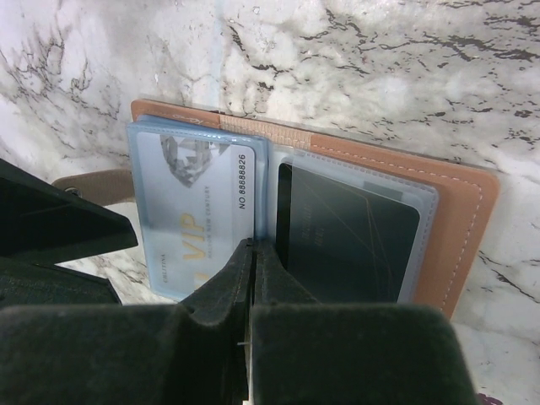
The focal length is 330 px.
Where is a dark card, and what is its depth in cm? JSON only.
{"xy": [346, 236], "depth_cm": 11.5}
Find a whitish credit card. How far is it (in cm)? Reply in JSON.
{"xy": [197, 183], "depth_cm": 14.7}
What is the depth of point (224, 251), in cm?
15.7
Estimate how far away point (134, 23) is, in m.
0.15
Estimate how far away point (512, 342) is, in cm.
10.6
